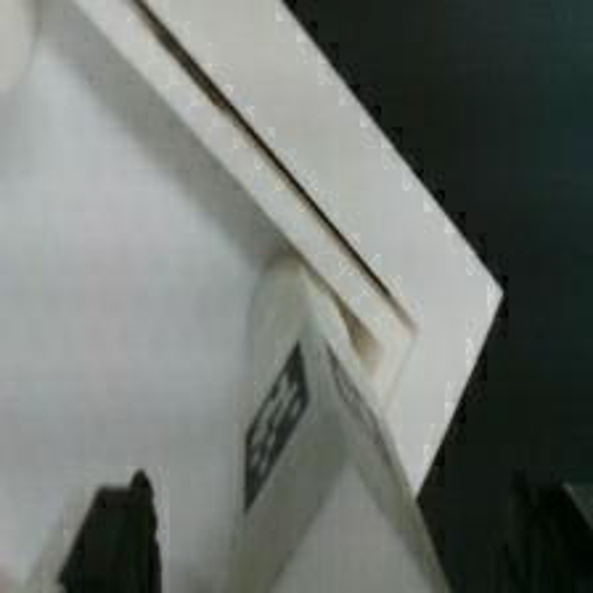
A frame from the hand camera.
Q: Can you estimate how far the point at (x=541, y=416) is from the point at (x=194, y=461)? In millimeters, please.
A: My estimate is 138mm.
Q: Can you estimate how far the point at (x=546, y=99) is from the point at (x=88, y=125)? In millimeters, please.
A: My estimate is 155mm.
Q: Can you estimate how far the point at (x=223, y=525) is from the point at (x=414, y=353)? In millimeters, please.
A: My estimate is 81mm.
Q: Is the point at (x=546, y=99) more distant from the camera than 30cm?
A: no
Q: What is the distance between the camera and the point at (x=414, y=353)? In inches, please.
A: Approximately 5.1in.
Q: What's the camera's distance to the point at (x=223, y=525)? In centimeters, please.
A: It's 15.9cm away.
